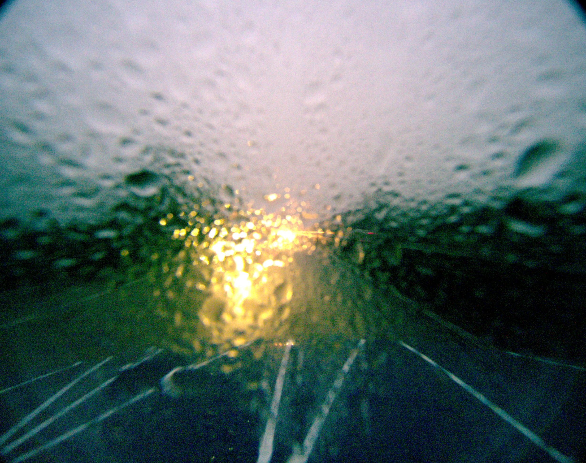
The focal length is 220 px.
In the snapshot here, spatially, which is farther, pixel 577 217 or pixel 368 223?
pixel 368 223

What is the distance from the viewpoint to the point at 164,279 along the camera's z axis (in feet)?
25.7

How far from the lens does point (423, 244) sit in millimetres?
6004

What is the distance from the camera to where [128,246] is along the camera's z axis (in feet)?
54.8

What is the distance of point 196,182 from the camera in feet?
85.3

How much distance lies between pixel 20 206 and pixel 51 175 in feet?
7.65

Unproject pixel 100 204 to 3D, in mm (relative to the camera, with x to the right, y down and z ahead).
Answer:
(-17050, -2372, 18912)

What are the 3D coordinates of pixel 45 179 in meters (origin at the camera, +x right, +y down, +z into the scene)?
(-11.34, -2.38, 9.73)

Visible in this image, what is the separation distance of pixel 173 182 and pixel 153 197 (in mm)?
2829

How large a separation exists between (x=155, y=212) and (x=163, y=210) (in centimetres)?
97

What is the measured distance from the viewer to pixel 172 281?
7.71m

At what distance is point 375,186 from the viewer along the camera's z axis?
167 ft

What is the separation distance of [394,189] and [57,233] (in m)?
49.5

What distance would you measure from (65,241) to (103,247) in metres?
1.81

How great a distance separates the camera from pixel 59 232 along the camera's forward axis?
1255 centimetres

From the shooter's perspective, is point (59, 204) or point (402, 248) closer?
point (402, 248)

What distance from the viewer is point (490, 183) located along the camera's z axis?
29.2 m

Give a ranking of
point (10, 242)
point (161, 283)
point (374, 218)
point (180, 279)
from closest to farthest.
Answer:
point (161, 283) < point (180, 279) < point (10, 242) < point (374, 218)

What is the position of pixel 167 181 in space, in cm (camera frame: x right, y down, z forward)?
(-1237, -489, 2116)

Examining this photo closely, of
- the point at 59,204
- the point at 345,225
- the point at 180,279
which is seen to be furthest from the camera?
the point at 345,225

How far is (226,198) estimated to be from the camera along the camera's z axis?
137 feet

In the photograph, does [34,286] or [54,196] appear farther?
[54,196]

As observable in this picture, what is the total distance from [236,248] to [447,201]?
109 ft
